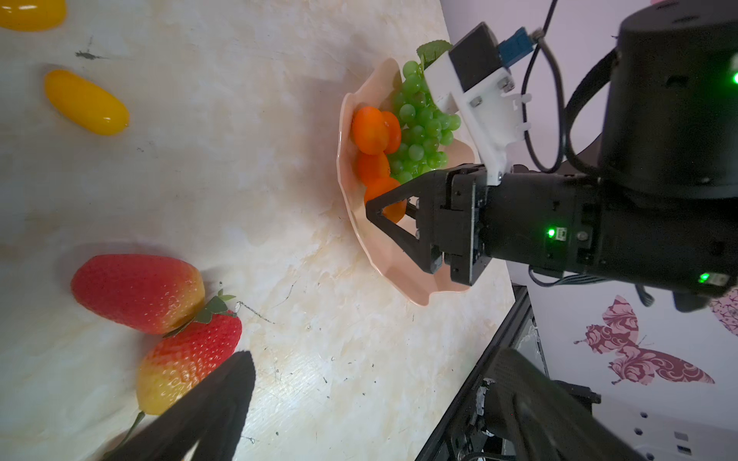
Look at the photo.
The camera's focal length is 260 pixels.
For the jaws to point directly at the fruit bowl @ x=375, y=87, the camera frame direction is up.
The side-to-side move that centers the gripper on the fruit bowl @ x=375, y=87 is 0.4 centimeters right.
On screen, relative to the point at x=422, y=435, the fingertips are higher.
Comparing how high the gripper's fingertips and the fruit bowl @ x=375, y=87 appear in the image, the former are lower.
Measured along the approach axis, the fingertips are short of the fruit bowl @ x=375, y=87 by 23.1 centimeters.
